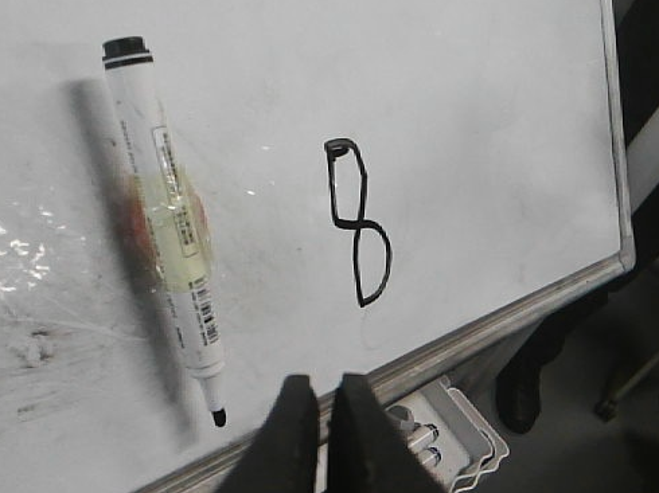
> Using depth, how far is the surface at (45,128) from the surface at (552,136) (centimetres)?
about 35.9cm
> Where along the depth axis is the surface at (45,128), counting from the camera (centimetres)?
about 21.4cm
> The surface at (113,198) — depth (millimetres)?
about 231mm
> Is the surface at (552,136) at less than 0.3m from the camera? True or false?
false
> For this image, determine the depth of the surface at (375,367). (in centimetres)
about 33.6cm
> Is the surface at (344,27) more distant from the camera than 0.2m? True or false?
true
